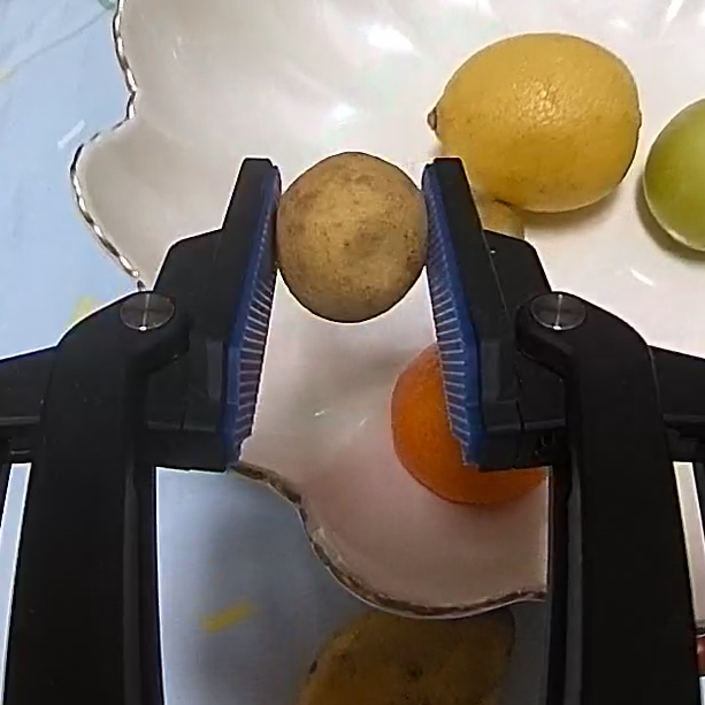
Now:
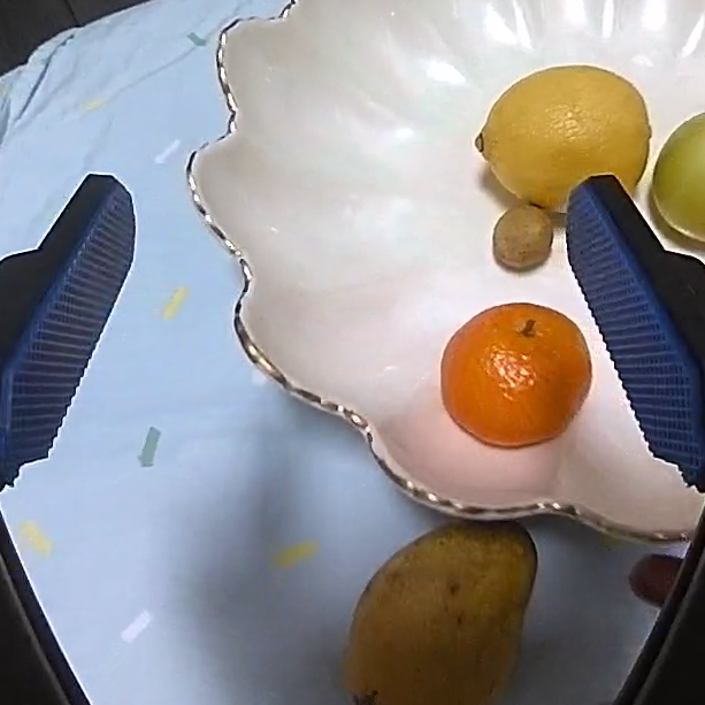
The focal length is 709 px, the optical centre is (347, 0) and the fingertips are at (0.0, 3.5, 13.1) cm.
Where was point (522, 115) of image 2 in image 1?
[483, 91]
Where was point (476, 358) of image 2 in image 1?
[432, 408]
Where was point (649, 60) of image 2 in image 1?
[627, 25]
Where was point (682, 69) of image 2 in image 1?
[668, 36]
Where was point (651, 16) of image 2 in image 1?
out of view
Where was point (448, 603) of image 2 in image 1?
[408, 689]
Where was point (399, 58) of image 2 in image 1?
[336, 23]
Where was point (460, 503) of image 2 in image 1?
[409, 594]
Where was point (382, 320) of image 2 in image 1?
[313, 350]
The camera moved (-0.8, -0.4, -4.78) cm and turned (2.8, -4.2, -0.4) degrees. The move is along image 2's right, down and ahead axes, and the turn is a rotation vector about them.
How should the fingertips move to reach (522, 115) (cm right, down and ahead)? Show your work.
Same point in image 1: (483, 91)
Lens distortion: too large to triangulate
Depth by eye ~ 24.1 cm
Right of the camera ~ 6.1 cm
Down from the camera ~ 4.1 cm
Offset = (right, down, depth) - fingertips = (6.1, 4.1, 24.1) - (0.0, 3.5, 13.1) = (6.1, 0.6, 11.0) cm
Between the fingers? no
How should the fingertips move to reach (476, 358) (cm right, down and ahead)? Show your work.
Same point in image 1: (432, 408)
Lens distortion: significant, but it mostly cancels in the depth
Without the rotation = (432, 408) rotated by (-2.8, 4.2, 0.4) degrees = (486, 461)
Disparity in y = 461 - 358 = 103 px
Pixels from centre = 461 - 0 = 461 px
Depth = (focal length * move down - pixels from centre * move ahead) / disparity = (709 * (-0.4) - 461 * (-4.78)) / 103 = (-283.6 - (-2203.58)) / 103 = 1919.98 / 103 = 18.6 cm
Right of the camera ~ 3.8 cm
Down from the camera ~ 10.5 cm
Offset = (right, down, depth) - fingertips = (3.8, 10.5, 18.6) - (0.0, 3.5, 13.1) = (3.8, 7.0, 5.5) cm
Between the fingers? no
